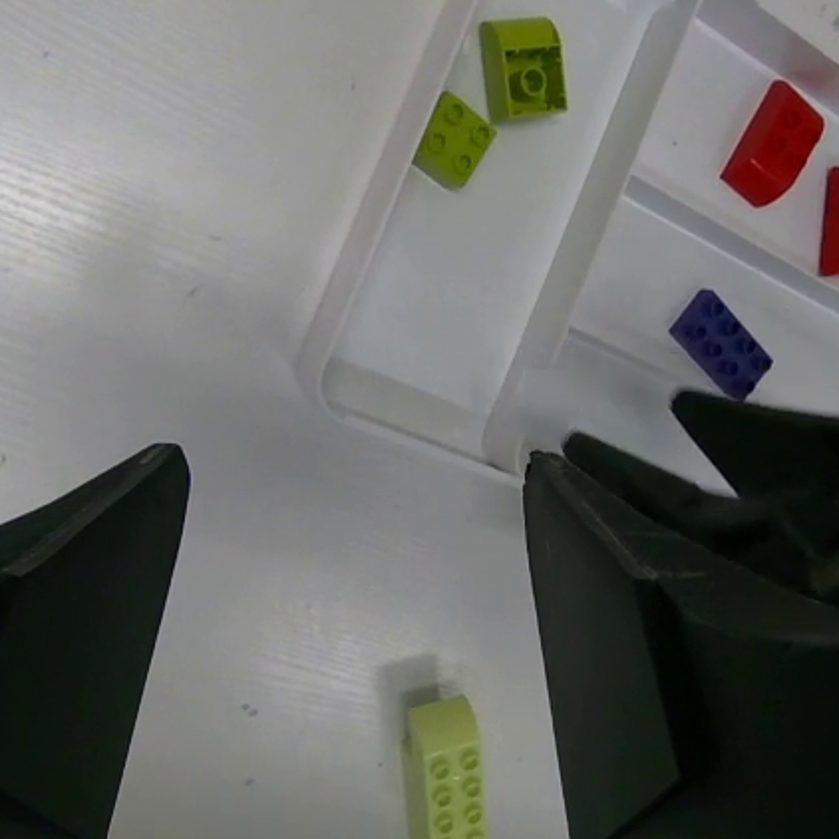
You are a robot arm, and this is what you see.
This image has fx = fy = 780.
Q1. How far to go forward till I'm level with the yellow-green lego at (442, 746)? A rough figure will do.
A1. 2 cm

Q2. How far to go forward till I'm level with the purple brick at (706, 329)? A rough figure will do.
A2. 21 cm

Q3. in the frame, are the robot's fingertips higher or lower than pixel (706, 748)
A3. higher

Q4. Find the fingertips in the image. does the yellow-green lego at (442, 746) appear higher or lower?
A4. lower

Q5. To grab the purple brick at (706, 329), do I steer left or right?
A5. right

